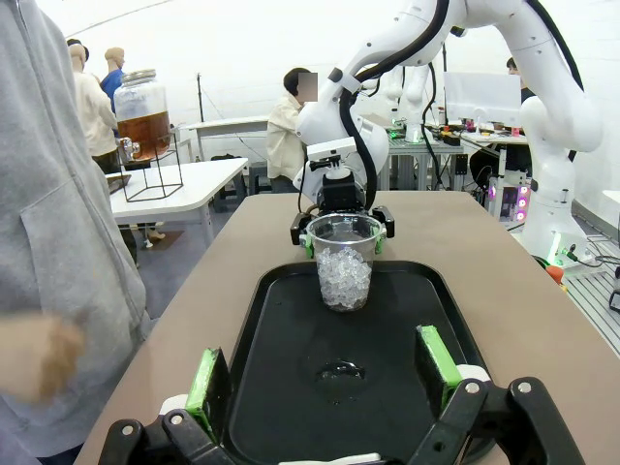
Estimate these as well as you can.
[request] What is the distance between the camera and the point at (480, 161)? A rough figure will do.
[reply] approx. 273 centimeters
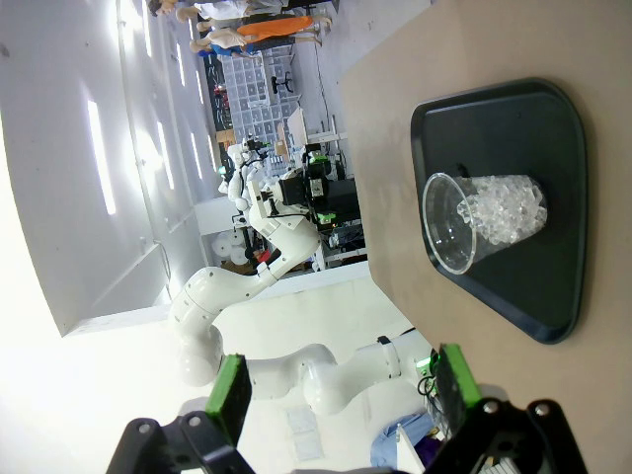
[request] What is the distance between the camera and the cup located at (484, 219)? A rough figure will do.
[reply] approx. 27 centimeters
